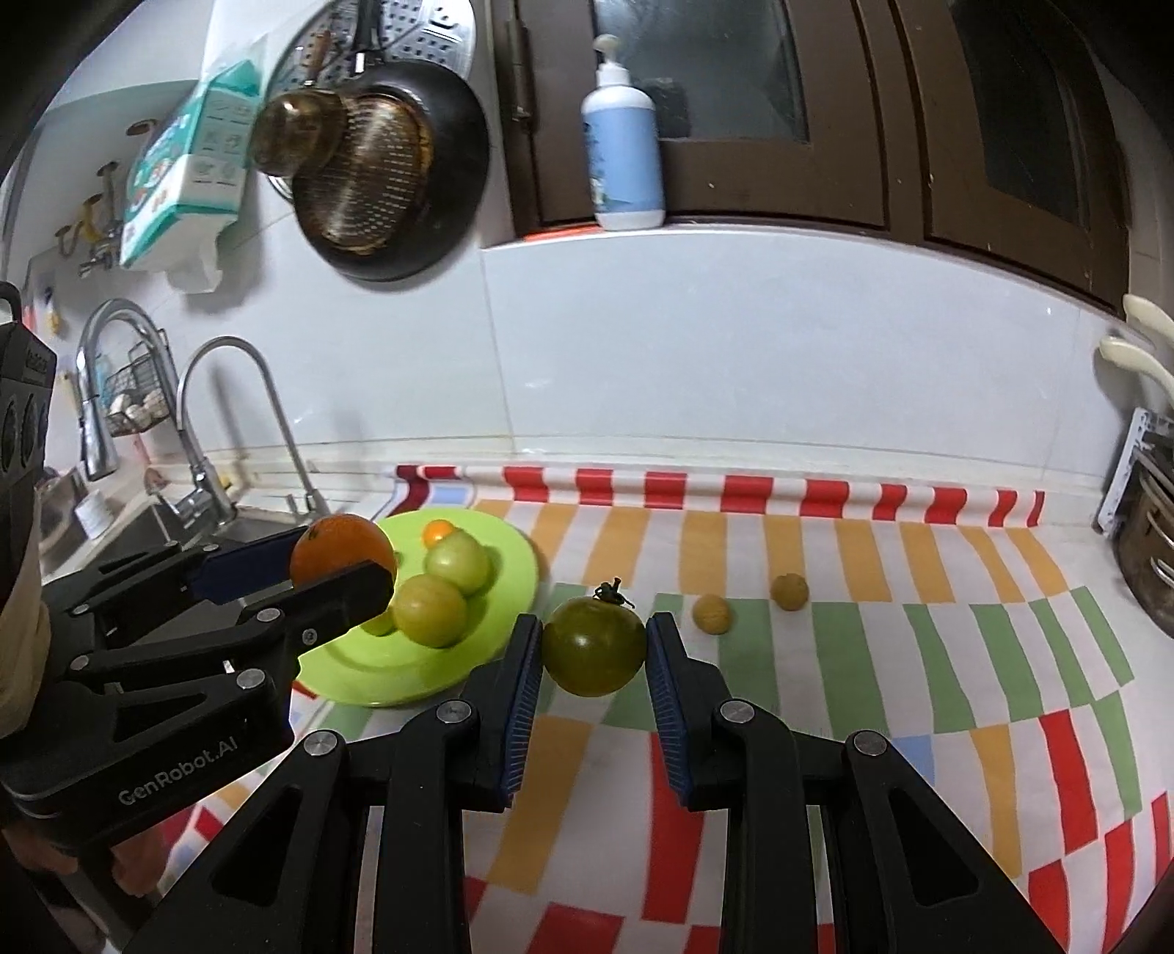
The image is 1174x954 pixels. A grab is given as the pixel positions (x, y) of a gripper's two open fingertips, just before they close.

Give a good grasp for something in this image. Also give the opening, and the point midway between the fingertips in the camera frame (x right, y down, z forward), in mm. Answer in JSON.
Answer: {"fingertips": [[759, 584], [817, 613]], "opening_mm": 49, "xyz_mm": [139, 67, 299]}

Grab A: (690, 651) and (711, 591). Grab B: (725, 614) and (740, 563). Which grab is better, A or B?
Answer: A

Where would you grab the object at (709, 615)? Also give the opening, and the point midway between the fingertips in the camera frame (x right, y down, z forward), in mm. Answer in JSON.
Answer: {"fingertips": [[681, 612], [742, 626]], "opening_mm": 43, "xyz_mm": [80, 78, 294]}

